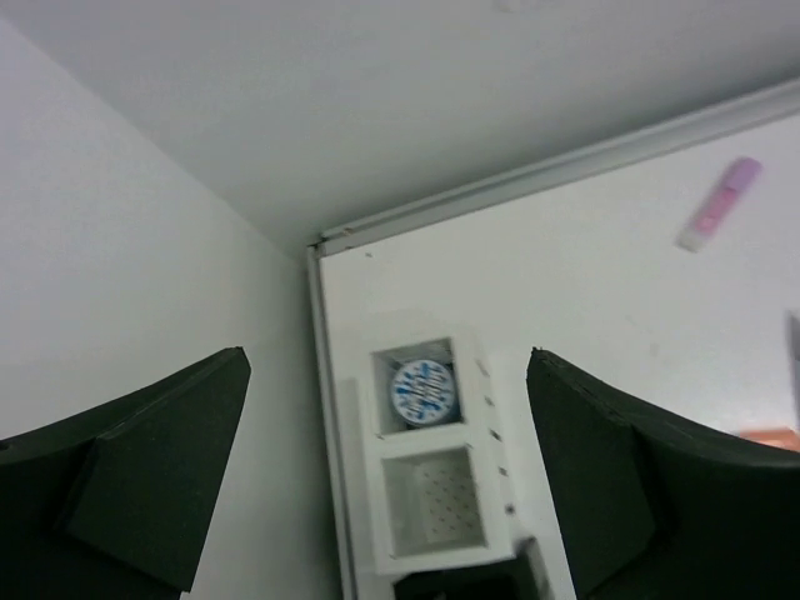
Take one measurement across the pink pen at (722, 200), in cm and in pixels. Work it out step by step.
Actual size: about 12.1 cm
Edges: (686, 248), (753, 159)
Size in the image = sqrt((753 - 686)^2 + (248 - 159)^2) = 111 px
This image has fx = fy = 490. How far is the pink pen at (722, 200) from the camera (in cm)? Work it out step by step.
Depth = focal length * actual size / size in the image = 490 * 12.1 / 111 = 53.4 cm
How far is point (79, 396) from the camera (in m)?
0.36
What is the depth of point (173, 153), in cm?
54.1
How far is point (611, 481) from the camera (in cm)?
9.0
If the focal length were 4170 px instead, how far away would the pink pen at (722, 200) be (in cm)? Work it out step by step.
Depth = focal length * actual size / size in the image = 4170 * 12.1 / 111 = 454.6 cm
